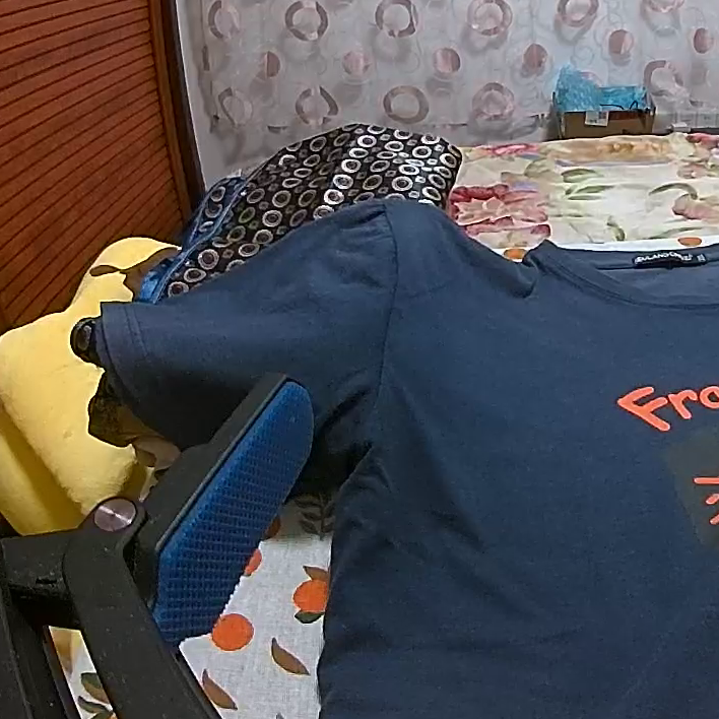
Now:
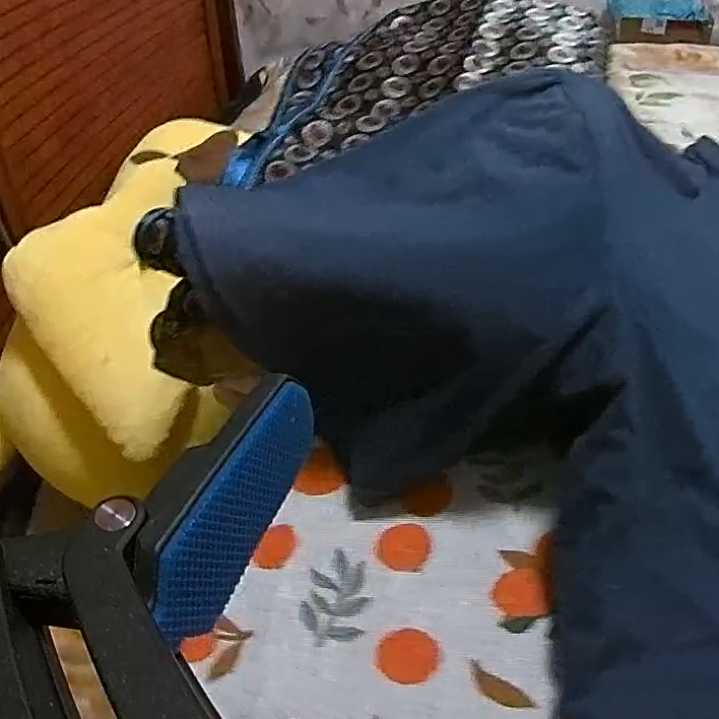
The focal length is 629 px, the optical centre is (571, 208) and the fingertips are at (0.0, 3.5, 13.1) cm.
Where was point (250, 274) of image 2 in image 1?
[140, 366]
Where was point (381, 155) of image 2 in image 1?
[247, 276]
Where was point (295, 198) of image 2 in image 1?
[180, 310]
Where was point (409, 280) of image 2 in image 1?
[243, 371]
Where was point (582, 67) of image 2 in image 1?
[417, 193]
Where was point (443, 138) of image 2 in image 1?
[291, 261]
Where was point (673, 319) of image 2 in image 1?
[458, 401]
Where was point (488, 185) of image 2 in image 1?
[311, 298]
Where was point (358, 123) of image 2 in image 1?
[239, 249]
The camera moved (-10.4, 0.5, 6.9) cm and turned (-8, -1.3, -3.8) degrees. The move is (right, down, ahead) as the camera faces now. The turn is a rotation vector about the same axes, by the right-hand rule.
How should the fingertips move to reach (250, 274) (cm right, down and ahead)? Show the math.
Same point in image 1: (140, 366)
Lens distortion: too large to triangulate
Estimated depth ~ 20.1 cm
Right of the camera ~ -11.4 cm
Down from the camera ~ 2.3 cm
From the fingertips = (right, down, depth) - fingertips = (-11.4, 2.3, 20.1) - (0.0, 3.5, 13.1) = (-11.4, -1.2, 7.0) cm
Is that point where the fingertips would close? no
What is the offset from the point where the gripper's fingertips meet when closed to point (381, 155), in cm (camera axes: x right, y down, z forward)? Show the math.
Same point in image 1: (247, 276)
Lens distortion: too large to triangulate
Estimated depth ~ 27.7 cm
Right of the camera ~ -8.7 cm
Down from the camera ~ -2.4 cm
From the fingertips = (right, down, depth) - fingertips = (-8.7, -2.4, 27.7) - (0.0, 3.5, 13.1) = (-8.7, -5.9, 14.6) cm
Is that point where the fingertips would close? no
